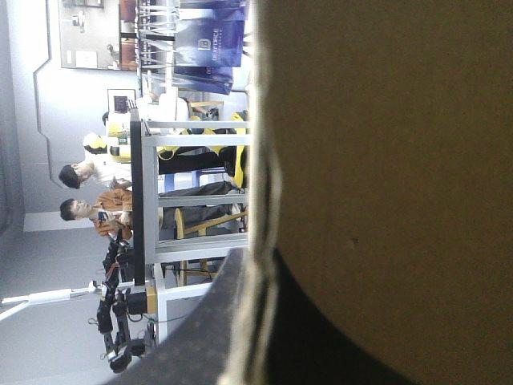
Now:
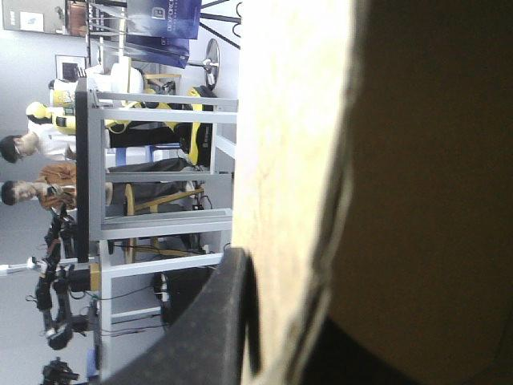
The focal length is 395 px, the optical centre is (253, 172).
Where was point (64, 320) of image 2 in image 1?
[124, 343]
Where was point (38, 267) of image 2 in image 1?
[99, 290]
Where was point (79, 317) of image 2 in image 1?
[137, 340]
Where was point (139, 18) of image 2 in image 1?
[186, 50]
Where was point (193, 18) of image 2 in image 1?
[237, 47]
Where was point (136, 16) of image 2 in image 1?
[183, 48]
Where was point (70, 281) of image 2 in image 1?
[128, 304]
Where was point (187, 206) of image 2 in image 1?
[234, 229]
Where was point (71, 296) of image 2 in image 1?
[129, 319]
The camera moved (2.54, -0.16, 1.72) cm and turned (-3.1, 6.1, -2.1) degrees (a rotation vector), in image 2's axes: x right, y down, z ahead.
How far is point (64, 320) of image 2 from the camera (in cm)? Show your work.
In image 1: (124, 343)
Lens distortion: small
Corrected for the turn = (124, 343) rotated by (3.1, -6.1, 2.1) degrees = (73, 319)
Disparity in x = 73 - 64 = 9 px, too small to triangulate
Estimated depth ≈ 183.7 cm
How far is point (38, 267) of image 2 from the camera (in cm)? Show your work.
In image 1: (99, 290)
Lens distortion: small
Corrected for the turn = (99, 290) rotated by (3.1, -6.1, 2.1) degrees = (47, 266)
Disparity in x = 47 - 38 = 9 px, too small to triangulate
Estimated depth ≈ 184.7 cm
